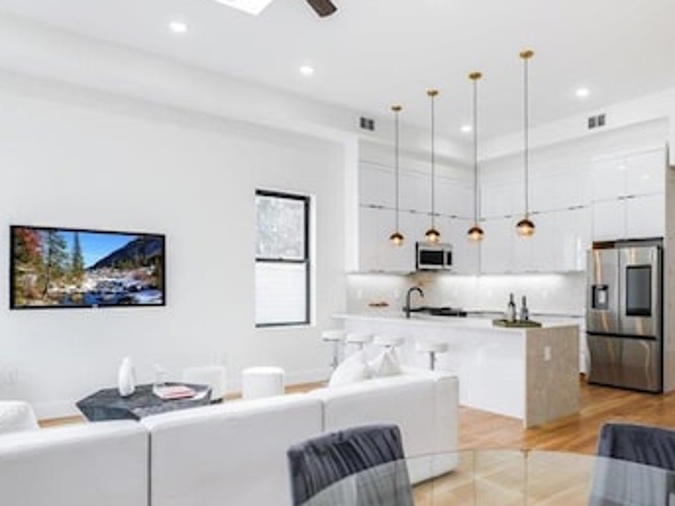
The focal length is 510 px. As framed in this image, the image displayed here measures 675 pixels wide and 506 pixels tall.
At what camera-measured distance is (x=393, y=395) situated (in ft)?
9.96

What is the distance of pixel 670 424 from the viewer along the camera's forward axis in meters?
4.12

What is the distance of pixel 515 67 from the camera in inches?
200

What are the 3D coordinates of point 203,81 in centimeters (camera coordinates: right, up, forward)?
(-133, 173, 550)

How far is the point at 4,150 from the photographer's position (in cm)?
497

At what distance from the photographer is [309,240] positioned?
6816 mm

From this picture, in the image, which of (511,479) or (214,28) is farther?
(214,28)

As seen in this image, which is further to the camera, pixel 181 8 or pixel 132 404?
pixel 181 8

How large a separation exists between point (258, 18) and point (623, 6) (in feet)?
9.57

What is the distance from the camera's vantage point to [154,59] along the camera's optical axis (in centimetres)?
523

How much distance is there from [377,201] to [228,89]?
2395mm

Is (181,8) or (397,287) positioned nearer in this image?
(181,8)

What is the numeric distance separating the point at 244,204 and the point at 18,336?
8.46 feet

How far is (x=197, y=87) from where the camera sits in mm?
5459

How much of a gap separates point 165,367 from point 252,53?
331cm

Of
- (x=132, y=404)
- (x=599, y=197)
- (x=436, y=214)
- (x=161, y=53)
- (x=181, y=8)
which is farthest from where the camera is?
(x=436, y=214)

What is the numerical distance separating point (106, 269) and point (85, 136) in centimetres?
131

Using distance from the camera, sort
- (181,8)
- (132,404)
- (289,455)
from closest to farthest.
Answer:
(289,455) < (132,404) < (181,8)

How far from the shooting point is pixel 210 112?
5.99 m

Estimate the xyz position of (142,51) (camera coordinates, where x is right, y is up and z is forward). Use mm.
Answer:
(-1795, 1874, 5160)

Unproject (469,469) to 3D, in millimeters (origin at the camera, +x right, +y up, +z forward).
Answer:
(636, -1033, 2285)

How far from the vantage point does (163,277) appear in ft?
18.4

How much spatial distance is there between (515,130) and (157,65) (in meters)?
4.65
